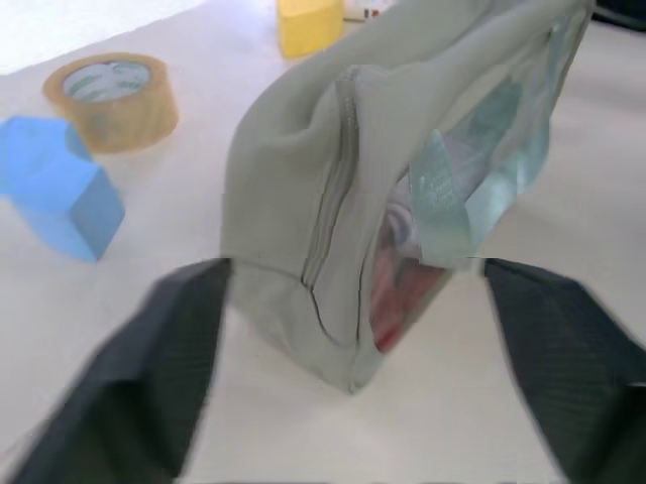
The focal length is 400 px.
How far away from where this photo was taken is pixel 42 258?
270 mm

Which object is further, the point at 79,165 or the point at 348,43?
the point at 79,165

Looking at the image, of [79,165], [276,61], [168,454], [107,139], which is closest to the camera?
[168,454]

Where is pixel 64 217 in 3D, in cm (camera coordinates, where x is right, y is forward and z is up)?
(-16.0, 24.3, 1.8)

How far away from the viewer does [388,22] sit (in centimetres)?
16.0

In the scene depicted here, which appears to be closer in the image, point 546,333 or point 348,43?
point 546,333

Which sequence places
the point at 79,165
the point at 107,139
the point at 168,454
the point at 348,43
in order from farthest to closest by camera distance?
the point at 107,139
the point at 79,165
the point at 348,43
the point at 168,454

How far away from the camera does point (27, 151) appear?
27.6 cm

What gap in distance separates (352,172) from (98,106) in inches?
11.78

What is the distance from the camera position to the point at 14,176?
26.0cm

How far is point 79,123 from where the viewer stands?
1.094ft

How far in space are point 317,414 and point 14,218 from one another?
0.267 meters

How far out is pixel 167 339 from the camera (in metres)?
0.065

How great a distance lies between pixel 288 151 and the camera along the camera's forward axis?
0.418 ft

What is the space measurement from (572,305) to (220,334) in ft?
0.240

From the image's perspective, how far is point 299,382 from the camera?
218 mm

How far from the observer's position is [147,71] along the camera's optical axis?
36.6 centimetres

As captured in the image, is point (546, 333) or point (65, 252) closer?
point (546, 333)

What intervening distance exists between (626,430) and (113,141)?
15.13 inches

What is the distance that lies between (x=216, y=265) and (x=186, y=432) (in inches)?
1.44

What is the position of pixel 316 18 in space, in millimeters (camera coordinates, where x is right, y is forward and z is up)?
(-8, 460, 266)

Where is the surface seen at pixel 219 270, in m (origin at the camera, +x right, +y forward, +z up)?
(-0.024, 0.094, -0.006)

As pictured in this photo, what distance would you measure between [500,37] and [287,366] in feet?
0.614
